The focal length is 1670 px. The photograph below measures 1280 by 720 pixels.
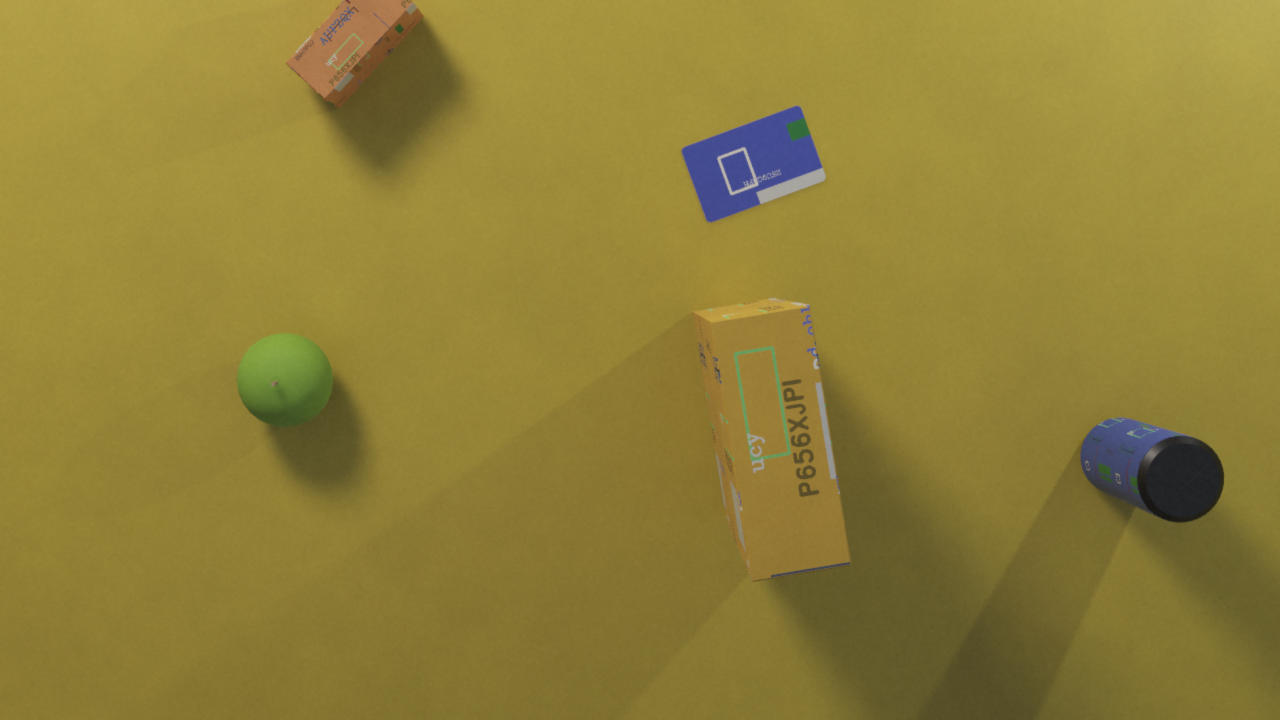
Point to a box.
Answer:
[772,437]

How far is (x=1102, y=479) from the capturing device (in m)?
1.096

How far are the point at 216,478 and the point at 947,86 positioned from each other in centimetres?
56.3

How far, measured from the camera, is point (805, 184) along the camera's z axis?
1.132 meters

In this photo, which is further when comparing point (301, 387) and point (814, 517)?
point (301, 387)

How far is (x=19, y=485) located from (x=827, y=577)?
21.83 inches

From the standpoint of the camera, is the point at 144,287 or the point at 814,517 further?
the point at 144,287

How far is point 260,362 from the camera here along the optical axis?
3.547ft

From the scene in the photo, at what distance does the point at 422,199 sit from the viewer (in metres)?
1.130

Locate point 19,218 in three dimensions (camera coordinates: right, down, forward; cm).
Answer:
(-41.8, -9.5, 112.7)

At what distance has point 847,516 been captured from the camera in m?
1.145

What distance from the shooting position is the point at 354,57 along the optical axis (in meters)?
1.068

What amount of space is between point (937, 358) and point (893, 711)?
245 mm

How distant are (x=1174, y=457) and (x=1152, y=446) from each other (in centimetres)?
1.4

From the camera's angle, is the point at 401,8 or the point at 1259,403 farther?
the point at 1259,403

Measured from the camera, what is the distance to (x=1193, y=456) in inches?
39.80

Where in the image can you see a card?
(753, 164)

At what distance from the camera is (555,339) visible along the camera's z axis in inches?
44.73

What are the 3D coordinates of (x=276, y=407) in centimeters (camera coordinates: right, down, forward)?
(-23.5, 3.1, 108.2)
